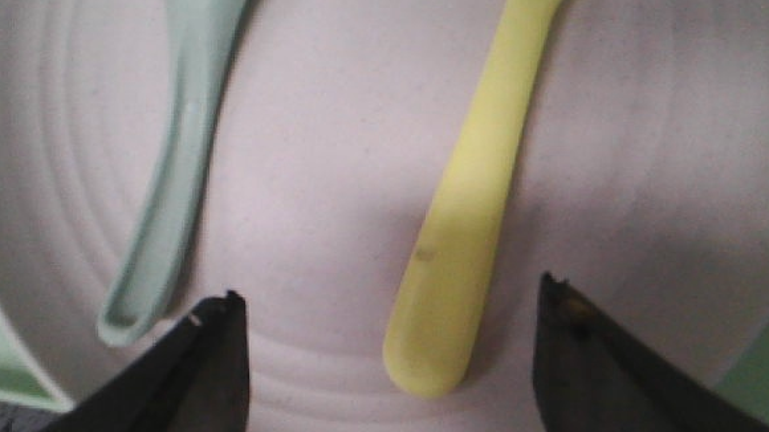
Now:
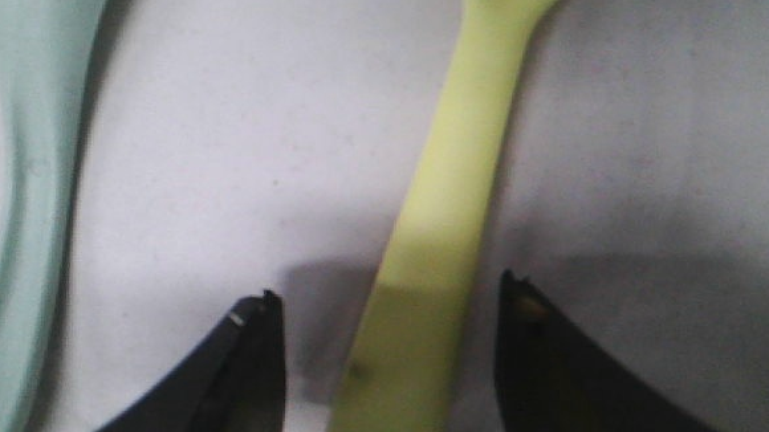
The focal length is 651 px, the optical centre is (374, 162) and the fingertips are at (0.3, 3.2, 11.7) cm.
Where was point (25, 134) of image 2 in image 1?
[185, 80]
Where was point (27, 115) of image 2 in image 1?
[188, 66]
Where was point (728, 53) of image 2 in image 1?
[698, 49]
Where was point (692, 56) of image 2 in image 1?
[672, 49]
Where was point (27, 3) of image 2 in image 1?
out of view
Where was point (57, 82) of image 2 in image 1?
[212, 43]
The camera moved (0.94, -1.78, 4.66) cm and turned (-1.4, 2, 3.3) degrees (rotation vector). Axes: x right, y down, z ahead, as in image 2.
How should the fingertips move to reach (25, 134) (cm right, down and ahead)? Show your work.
Match in image 1: (185, 80)
Lens distortion: small
With the camera's turn undone = (185, 80) rotated by (1.4, -2, -3.3) degrees = (155, 75)
Disparity in x = 155 - 25 = 130 px
Pixels from centre = 155 - 374 = -219 px
Depth = (focal length * move right - pixels from centre * move ahead) / disparity = (651 * 0.94 - (-219) * 4.66) / 130 = (611.94 - (-1020.54)) / 130 = 1632.48 / 130 = 12.6 cm
Right of the camera = (x - centre x) * depth / focal length = (25 - 374) * 12.6 / 651 = -6.8 cm
Down from the camera = (y - centre y) * depth / focal length = (134 - 162) * 12.6 / 651 = -0.5 cm
Offset = (right, down, depth) - fingertips = (-6.8, -0.5, 12.6) - (0.3, 3.2, 11.7) = (-7.1, -3.7, 0.9) cm
If I closed now, would that point be between the fingertips? no
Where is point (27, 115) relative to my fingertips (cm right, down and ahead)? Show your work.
Match in image 1: (188, 66)
Lens distortion: small
With the camera's turn undone = (188, 66) rotated by (1.4, -2, -3.3) degrees = (157, 60)
Disparity in x = 157 - 27 = 130 px
Pixels from centre = 157 - 374 = -217 px
Depth = (focal length * move right - pixels from centre * move ahead) / disparity = (651 * 0.94 - (-217) * 4.66) / 130 = (611.94 - (-1011.22)) / 130 = 1623.16 / 130 = 12.5 cm
Right of the camera = (x - centre x) * depth / focal length = (27 - 374) * 12.5 / 651 = -6.7 cm
Down from the camera = (y - centre y) * depth / focal length = (115 - 162) * 12.5 / 651 = -0.9 cm
Offset = (right, down, depth) - fingertips = (-6.7, -0.9, 12.5) - (0.3, 3.2, 11.7) = (-7.0, -4.1, 0.8) cm
If I closed now, would that point be between the fingertips? no
